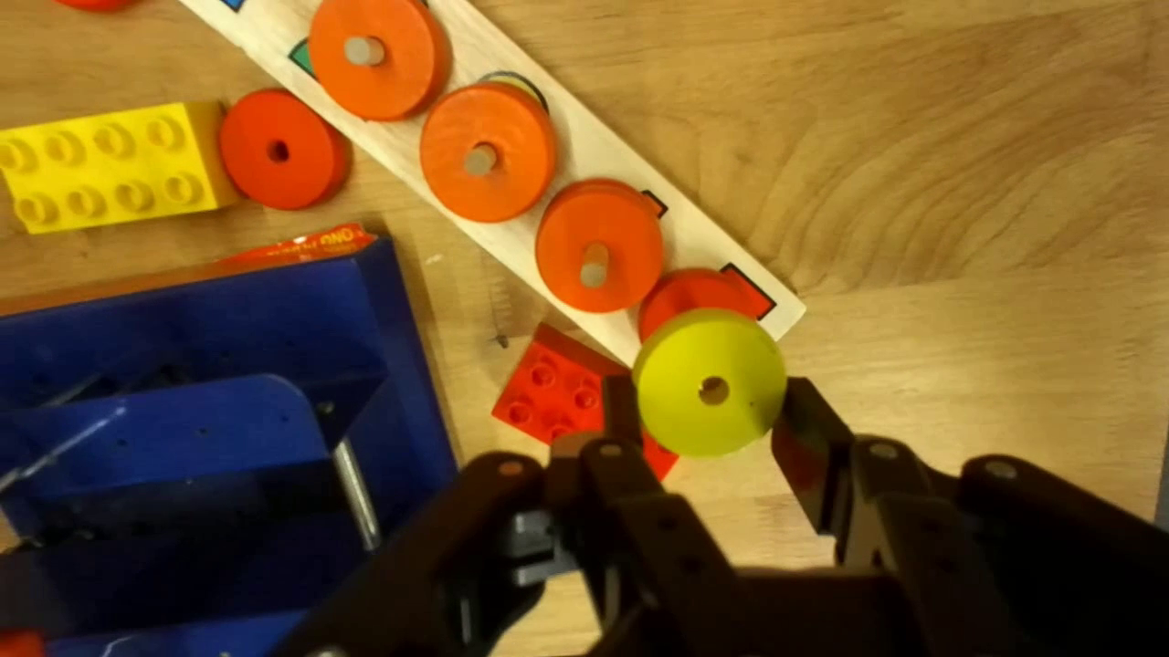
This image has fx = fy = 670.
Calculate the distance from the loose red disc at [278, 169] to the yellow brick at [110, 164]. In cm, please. Approx. 4.8 cm.
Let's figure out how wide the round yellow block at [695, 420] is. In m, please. Approx. 0.035 m.
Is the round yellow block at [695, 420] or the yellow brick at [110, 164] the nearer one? The round yellow block.
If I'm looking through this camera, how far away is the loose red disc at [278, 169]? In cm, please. Approx. 21.0 cm.
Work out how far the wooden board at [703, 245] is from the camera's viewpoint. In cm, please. Approx. 21.3 cm.
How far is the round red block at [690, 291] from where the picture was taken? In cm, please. Approx. 20.5 cm.
